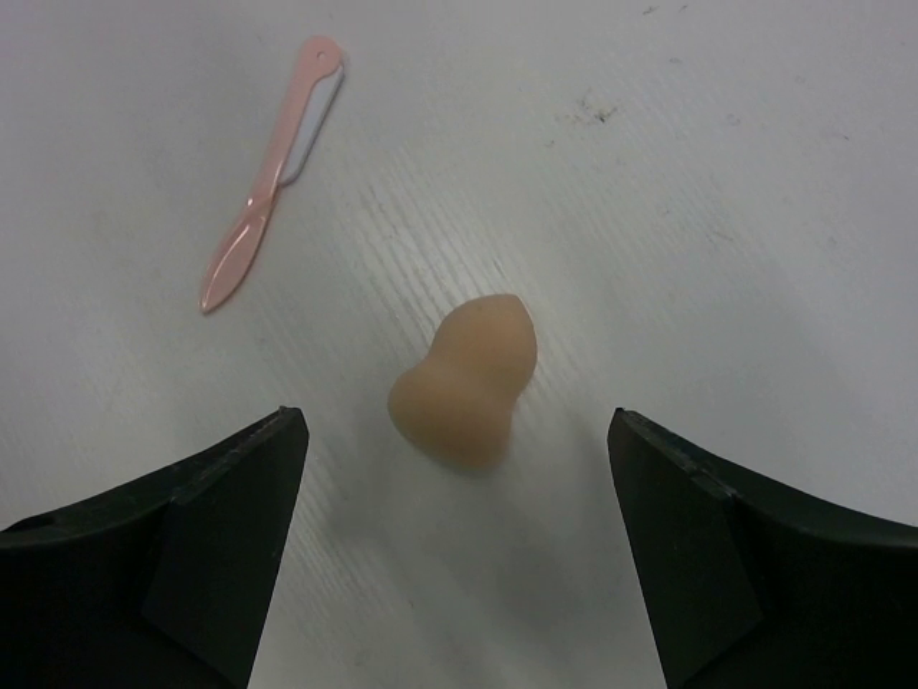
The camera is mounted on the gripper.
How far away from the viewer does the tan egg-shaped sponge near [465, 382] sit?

~160 mm

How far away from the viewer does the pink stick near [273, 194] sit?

~196 mm

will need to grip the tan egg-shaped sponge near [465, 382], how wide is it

~31 mm

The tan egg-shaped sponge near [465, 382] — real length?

~52 mm

